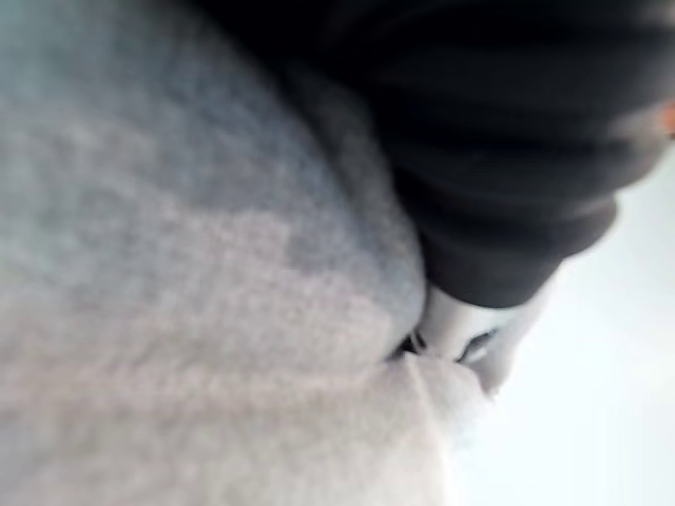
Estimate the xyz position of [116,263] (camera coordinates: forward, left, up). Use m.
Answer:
(0.046, 0.033, 0.000)

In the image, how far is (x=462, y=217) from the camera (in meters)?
0.067

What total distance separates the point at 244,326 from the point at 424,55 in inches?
2.02

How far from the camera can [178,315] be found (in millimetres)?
51

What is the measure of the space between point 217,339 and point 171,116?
0.036m

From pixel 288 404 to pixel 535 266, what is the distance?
0.194 ft

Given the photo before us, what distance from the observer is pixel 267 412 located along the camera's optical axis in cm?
6.1

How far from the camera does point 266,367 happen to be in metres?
0.060

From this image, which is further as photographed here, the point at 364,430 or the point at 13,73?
the point at 364,430

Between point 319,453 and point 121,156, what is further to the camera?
point 319,453

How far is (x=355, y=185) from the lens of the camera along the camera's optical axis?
0.231 ft

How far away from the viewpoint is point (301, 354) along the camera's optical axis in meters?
0.064

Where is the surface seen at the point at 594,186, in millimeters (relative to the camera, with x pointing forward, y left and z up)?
(56, -44, 14)

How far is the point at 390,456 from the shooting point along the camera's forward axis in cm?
8.0

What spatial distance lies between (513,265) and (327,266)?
40mm

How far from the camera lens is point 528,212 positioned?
6.3 cm

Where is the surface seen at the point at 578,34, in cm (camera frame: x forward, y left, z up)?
(3.8, -2.8, 2.8)

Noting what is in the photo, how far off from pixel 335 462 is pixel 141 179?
0.067m

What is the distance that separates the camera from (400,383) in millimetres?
85

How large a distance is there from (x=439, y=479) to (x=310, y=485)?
4.2 cm
